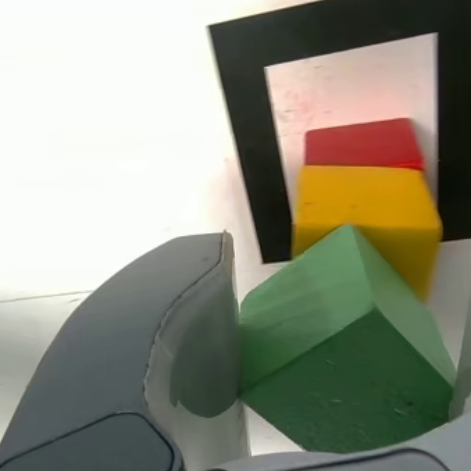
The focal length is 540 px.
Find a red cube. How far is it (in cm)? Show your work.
Location: (386, 142)
Edge pixels: (305, 139), (416, 144)
Apparent size = sqrt((416 - 305)^2 + (144 - 139)^2) = 111 px
Physical size: about 4.1 cm
Depth = focal length * physical size / apparent size = 540 * 4.1 / 111 = 19.9 cm
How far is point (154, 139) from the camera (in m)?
0.226
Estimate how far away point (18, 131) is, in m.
0.230
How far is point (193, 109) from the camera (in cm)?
21.6
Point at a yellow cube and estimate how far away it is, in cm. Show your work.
Location: (386, 202)
Edge pixels: (297, 206), (439, 238)
Apparent size = sqrt((439 - 297)^2 + (238 - 206)^2) = 146 px
Physical size: about 4.0 cm
Depth = focal length * physical size / apparent size = 540 * 4.0 / 146 = 14.8 cm
